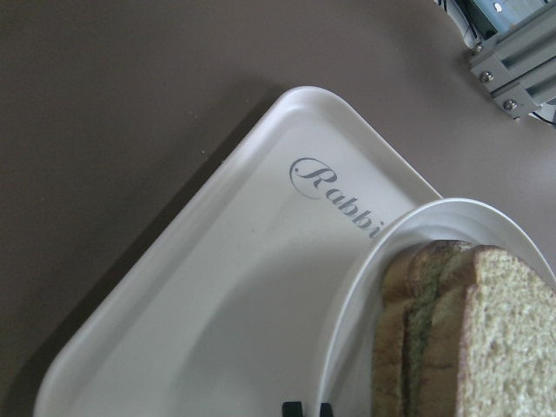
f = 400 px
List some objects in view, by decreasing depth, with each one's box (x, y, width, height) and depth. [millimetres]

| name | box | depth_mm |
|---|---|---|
| white tray | [35, 87, 405, 330] | 184 |
| bread slice | [373, 241, 98, 176] | 175 |
| bread slice | [418, 246, 138, 171] | 147 |

